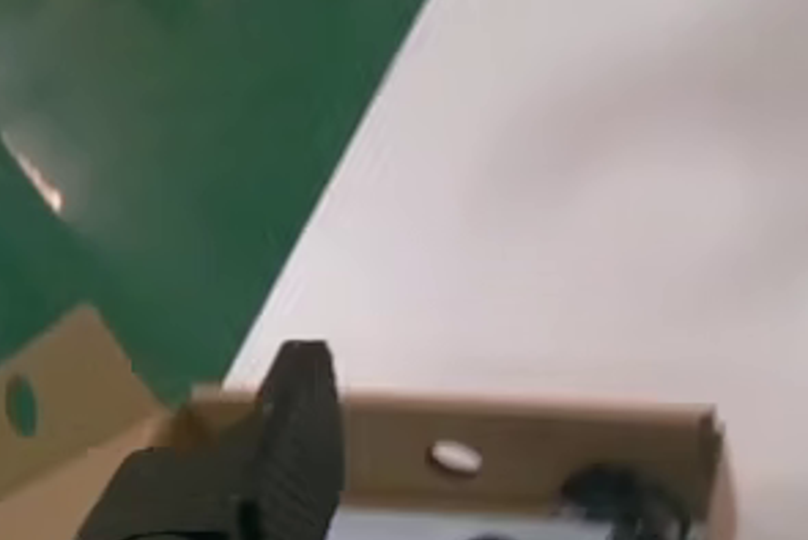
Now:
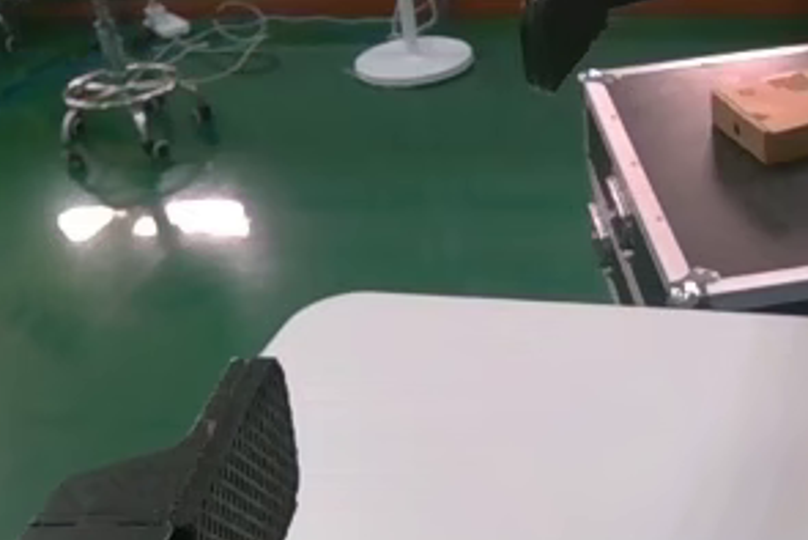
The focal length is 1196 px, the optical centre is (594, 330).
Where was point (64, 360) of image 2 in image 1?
[181, 26]
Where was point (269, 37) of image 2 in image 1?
out of view
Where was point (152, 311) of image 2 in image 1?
out of view
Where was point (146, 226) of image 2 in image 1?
out of view
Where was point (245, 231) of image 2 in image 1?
out of view
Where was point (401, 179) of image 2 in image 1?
out of view
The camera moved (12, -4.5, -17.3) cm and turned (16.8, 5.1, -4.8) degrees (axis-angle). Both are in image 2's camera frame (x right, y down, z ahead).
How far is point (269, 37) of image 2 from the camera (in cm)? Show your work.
Match in image 1: out of view, so can't triangulate
Depth ≈ 387.0 cm
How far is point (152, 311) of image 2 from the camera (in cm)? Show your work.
Match in image 1: out of view, so can't triangulate
Depth ≈ 252.6 cm
